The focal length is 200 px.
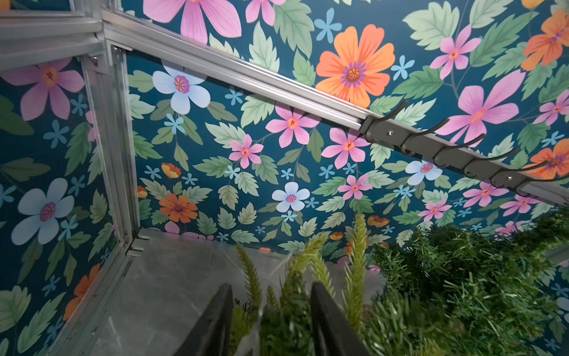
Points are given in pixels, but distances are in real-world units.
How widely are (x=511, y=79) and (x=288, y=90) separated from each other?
14.08 inches

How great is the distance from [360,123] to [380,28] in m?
0.122

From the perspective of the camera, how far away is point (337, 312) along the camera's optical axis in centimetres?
7.3

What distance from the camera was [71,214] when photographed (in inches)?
12.29

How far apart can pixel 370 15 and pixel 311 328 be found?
0.343 meters

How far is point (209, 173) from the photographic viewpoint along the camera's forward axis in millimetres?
407

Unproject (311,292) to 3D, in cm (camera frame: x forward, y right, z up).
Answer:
(9.5, 1.8, -5.1)

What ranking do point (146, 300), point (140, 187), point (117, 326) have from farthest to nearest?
1. point (140, 187)
2. point (146, 300)
3. point (117, 326)

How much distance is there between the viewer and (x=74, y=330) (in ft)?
1.074

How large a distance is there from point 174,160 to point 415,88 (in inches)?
17.34

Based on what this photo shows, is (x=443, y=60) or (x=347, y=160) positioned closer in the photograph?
(x=443, y=60)

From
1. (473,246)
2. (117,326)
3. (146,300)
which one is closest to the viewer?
(473,246)

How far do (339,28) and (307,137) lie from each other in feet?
0.519

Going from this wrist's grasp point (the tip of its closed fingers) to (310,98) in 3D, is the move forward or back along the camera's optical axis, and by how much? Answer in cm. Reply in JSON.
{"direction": "forward", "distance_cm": 22.0}

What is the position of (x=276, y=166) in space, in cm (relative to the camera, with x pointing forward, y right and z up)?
(40.6, 0.4, 2.5)

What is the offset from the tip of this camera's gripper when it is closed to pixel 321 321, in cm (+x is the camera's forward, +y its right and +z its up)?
(-1.7, 1.8, -0.2)

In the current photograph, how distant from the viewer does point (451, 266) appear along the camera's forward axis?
302mm

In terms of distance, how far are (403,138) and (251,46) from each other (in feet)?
0.945

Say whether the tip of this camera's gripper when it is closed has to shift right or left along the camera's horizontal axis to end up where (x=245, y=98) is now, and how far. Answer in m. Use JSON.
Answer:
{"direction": "left", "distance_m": 0.049}

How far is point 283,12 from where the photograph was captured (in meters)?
0.266

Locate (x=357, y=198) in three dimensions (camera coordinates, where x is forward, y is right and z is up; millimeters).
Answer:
(469, 196, -43)

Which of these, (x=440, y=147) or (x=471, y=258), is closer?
(x=471, y=258)

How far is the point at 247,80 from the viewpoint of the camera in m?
0.292

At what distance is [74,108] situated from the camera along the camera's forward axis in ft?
0.895

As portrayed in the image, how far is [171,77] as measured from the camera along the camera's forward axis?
0.999ft

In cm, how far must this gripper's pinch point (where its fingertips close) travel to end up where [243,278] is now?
42.5
